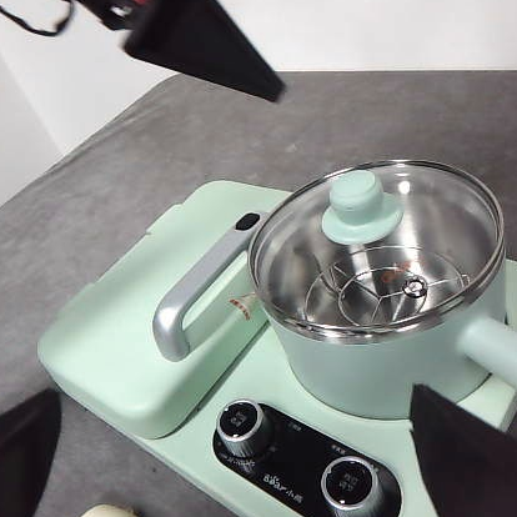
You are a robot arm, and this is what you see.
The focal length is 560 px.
the lid knob at [362, 215] left/right of gripper: Right.
remaining end effector advance to the lid knob at [362, 215]: 213 mm.
